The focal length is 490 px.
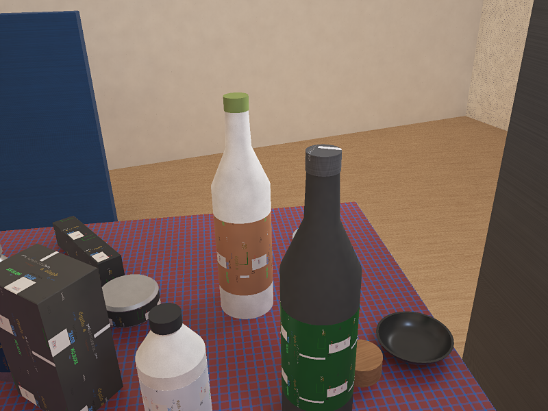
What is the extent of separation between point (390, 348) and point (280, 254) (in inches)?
10.58

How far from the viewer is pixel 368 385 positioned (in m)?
0.562

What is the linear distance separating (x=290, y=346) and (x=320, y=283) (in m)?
0.085

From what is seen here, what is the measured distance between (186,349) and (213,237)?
1.430 ft

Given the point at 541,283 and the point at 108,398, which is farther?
the point at 541,283

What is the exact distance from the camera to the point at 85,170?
8.091ft

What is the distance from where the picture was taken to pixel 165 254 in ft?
2.721

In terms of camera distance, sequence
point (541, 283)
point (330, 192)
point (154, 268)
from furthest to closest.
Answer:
point (541, 283) → point (154, 268) → point (330, 192)

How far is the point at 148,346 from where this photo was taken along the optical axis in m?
0.449

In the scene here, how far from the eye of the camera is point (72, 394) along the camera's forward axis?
504mm

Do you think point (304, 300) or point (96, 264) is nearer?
point (304, 300)

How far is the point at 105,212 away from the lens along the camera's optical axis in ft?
8.464

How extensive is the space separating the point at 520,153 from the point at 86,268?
830 mm

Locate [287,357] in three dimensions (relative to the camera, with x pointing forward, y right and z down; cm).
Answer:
(47.4, 1.3, 14.8)

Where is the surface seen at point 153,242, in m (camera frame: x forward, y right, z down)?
(0.865, -0.213, 0.066)

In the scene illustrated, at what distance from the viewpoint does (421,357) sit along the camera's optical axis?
1.960 ft

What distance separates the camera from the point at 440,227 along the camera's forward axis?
9.071 ft
